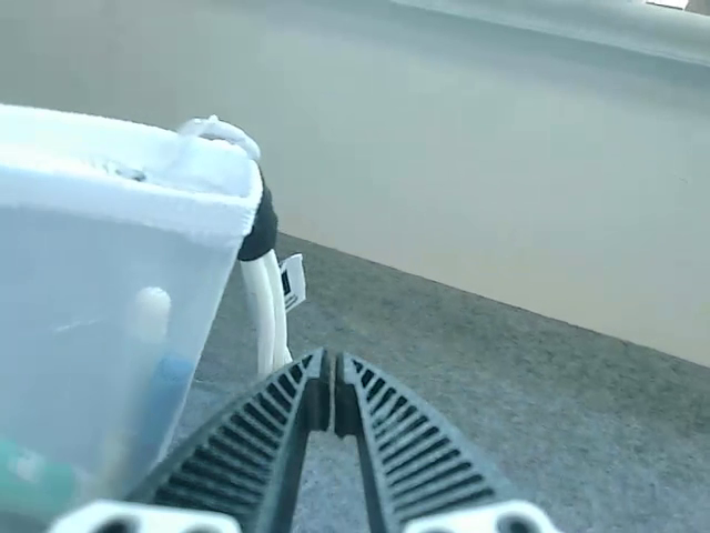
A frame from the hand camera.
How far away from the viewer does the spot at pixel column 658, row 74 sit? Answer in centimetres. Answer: 38.2 cm
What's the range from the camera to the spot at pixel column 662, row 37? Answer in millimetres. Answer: 362 mm
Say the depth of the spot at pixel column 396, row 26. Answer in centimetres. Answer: 42.9 cm
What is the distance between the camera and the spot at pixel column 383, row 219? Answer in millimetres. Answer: 497 mm
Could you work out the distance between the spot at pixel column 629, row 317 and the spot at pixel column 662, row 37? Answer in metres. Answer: 0.233 m
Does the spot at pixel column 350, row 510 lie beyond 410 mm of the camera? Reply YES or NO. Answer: NO
